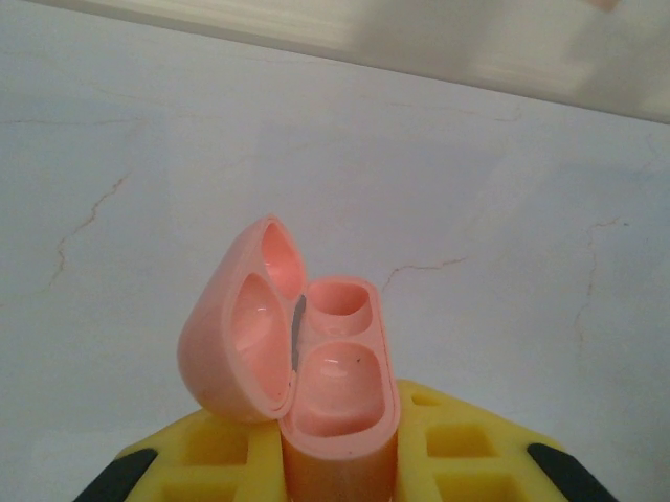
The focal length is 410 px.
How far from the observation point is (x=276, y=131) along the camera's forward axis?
0.371 m

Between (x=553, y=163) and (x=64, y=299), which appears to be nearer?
(x=64, y=299)

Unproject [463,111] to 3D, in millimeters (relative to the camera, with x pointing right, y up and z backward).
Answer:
(151, 165, -486)

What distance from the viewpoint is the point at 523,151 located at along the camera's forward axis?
0.471 meters

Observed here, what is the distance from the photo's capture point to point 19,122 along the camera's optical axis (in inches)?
11.69

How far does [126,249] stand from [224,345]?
231 mm

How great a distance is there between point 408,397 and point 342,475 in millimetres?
20

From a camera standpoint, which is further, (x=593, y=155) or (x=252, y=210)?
(x=593, y=155)

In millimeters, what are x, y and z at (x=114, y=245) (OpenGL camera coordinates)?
(-140, 3, -260)

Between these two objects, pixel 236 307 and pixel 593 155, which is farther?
pixel 593 155

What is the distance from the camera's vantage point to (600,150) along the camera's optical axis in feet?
1.730

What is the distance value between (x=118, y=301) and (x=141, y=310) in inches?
0.56

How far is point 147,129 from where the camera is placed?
0.328 metres

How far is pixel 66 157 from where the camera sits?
0.290m

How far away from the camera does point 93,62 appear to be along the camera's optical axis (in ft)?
1.179

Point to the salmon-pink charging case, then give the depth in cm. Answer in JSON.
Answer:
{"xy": [337, 390], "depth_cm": 7.7}

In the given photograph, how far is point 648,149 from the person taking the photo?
0.570m

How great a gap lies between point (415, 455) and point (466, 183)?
37.3 centimetres
